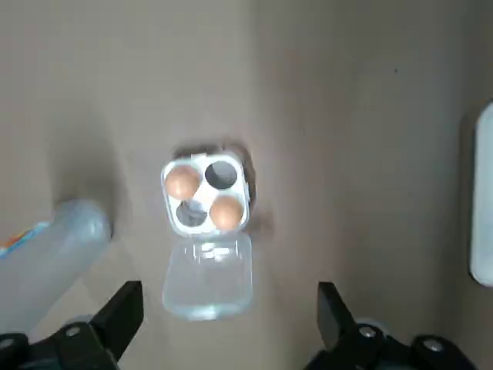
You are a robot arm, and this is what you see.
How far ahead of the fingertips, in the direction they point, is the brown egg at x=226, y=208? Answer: approximately 0.220 metres
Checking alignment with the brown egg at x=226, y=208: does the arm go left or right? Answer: left
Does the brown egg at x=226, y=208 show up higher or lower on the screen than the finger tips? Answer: higher
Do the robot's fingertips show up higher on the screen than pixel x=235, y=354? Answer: yes
